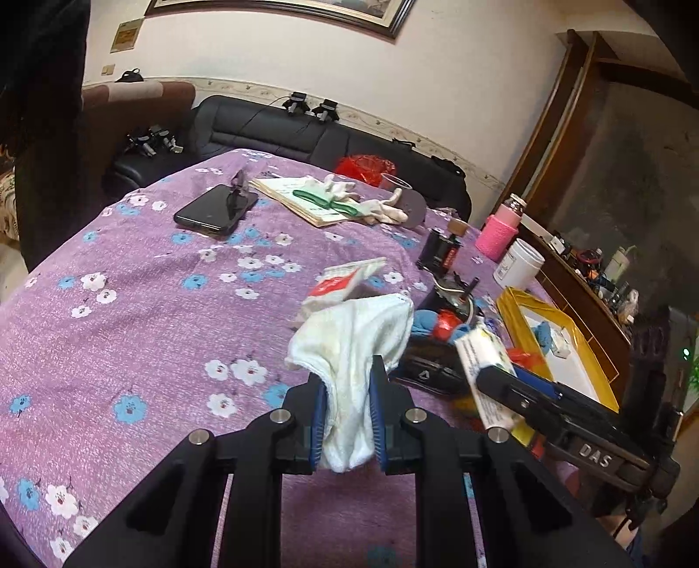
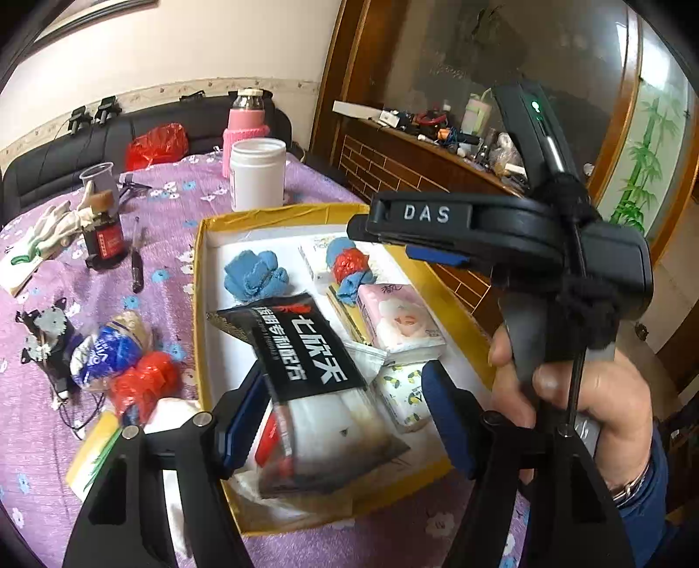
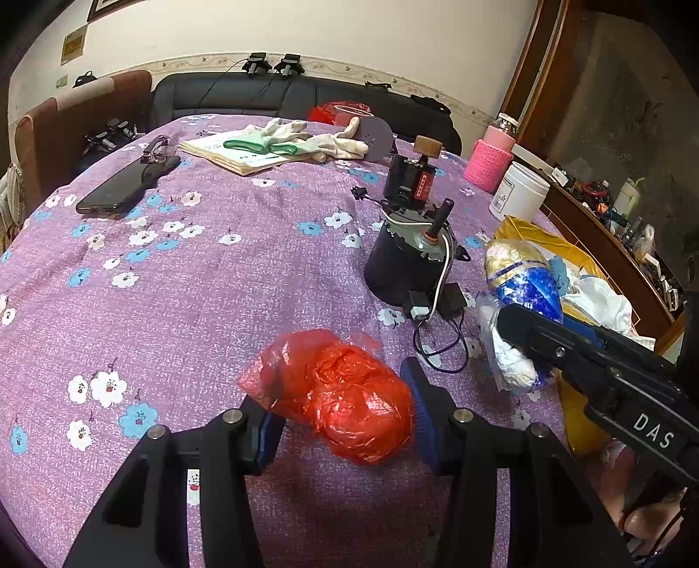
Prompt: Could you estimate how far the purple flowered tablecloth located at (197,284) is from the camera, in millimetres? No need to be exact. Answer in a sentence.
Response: The estimated depth of the purple flowered tablecloth located at (197,284) from the camera is 166 millimeters.

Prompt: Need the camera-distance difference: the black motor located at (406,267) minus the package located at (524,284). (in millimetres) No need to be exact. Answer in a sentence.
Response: The black motor located at (406,267) sits deeper in the scene than the package located at (524,284), by 56 millimeters.

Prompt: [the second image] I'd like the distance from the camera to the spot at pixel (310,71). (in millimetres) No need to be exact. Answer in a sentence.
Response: Seen from the camera, the spot at pixel (310,71) lies at a depth of 1318 millimeters.

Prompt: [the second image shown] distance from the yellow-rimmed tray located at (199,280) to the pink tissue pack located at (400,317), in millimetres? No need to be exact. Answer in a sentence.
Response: A straight line from the yellow-rimmed tray located at (199,280) to the pink tissue pack located at (400,317) would be 186 millimeters long.

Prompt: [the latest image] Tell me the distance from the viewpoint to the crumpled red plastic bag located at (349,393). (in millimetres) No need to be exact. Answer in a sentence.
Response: The crumpled red plastic bag located at (349,393) appears at a camera distance of 89 millimeters.

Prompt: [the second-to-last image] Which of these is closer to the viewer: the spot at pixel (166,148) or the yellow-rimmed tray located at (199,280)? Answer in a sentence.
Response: The nearer to the camera, of the spot at pixel (166,148) and the yellow-rimmed tray located at (199,280), is the yellow-rimmed tray located at (199,280).

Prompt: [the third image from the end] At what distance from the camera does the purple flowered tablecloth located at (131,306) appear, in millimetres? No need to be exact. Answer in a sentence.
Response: The purple flowered tablecloth located at (131,306) sits 172 millimeters from the camera.

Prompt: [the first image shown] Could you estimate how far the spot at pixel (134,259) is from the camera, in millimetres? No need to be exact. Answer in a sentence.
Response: From the lens, the spot at pixel (134,259) is about 206 millimeters away.

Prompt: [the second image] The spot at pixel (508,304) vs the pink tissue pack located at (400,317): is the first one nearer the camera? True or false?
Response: true

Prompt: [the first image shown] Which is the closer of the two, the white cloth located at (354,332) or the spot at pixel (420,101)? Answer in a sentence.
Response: The nearer to the camera, of the white cloth located at (354,332) and the spot at pixel (420,101), is the white cloth located at (354,332).

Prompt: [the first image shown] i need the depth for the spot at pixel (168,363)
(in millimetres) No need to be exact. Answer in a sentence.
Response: The distance from the camera to the spot at pixel (168,363) comes out to 158 millimeters.

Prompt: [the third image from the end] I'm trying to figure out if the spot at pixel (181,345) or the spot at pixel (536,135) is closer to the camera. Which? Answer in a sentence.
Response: Comparing the spot at pixel (181,345) and the spot at pixel (536,135), the smaller distance from the camera belongs to the spot at pixel (181,345).

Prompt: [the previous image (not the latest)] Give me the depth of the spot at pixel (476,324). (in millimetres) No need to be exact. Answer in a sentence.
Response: Seen from the camera, the spot at pixel (476,324) lies at a depth of 236 millimeters.

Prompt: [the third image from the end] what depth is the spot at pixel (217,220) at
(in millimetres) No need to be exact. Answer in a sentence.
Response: The depth at the spot at pixel (217,220) is 298 millimeters.

